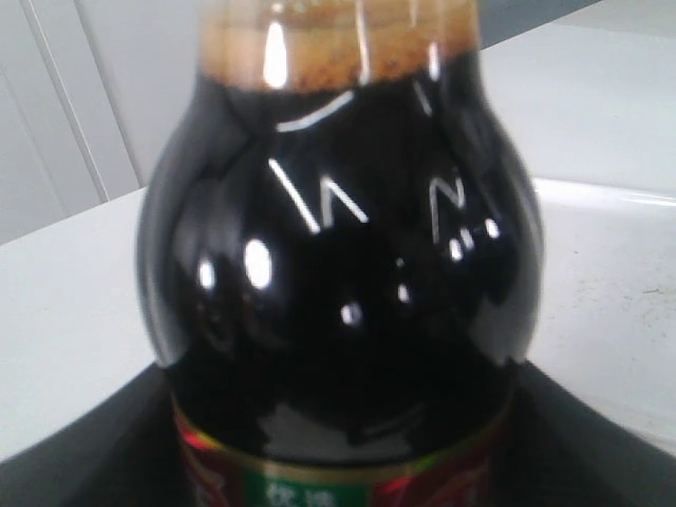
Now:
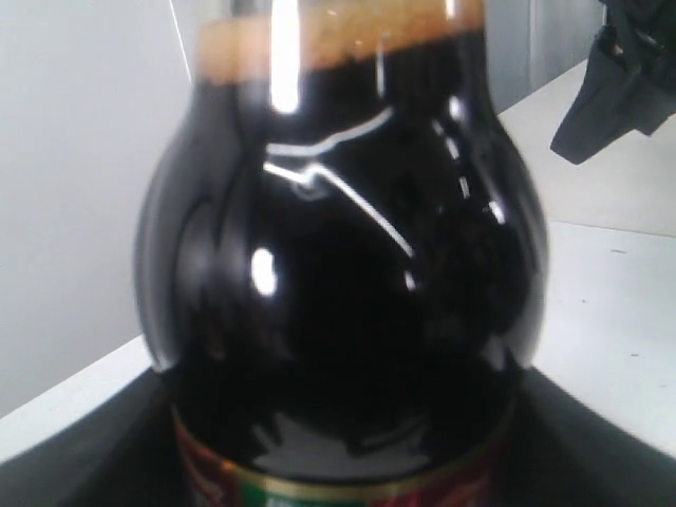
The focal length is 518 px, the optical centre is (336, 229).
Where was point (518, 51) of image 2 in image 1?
out of view
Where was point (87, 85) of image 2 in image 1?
out of view
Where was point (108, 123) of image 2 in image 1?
out of view
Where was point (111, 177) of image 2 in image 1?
out of view
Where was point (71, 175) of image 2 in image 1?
out of view
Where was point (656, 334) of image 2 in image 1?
out of view
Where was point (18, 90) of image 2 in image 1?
out of view
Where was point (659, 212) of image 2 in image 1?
out of view
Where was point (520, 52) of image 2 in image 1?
out of view
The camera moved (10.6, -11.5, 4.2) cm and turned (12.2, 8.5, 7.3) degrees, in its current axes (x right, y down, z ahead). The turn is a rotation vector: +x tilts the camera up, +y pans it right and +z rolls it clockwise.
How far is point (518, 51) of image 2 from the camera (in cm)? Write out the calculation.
Match in image 1: out of view, so can't triangulate
Depth by eye ≈ 169.5 cm
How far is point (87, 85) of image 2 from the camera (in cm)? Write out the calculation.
Match in image 1: out of view, so can't triangulate
Depth by eye ≈ 83.8 cm
